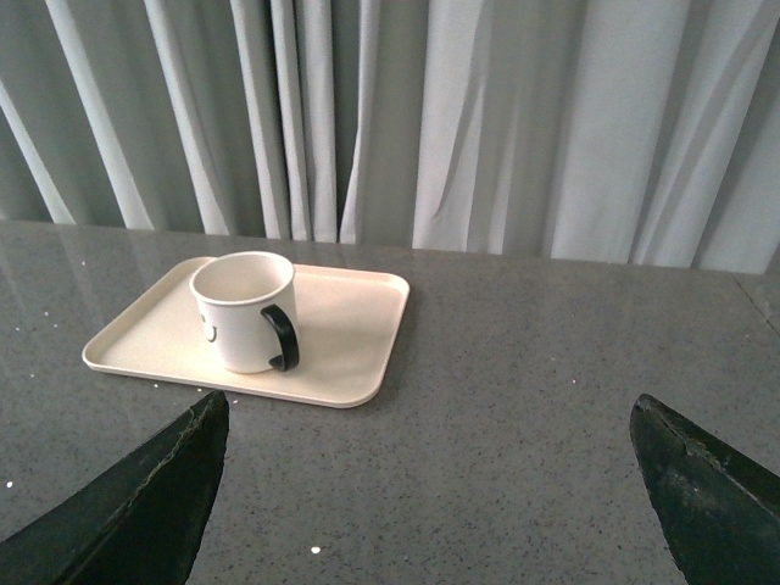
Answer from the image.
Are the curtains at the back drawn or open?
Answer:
Drawn closed.
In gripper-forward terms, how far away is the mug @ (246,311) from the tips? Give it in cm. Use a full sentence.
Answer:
Depth-wise, along the approach, the mug @ (246,311) lies in front of the fingers by 28.3 centimeters.
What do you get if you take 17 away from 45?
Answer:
28
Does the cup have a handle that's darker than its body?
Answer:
Yes, it's black.
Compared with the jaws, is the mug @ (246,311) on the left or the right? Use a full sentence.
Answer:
The mug @ (246,311) is positioned to the gripper's left.
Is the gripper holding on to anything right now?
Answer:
No, it's empty.
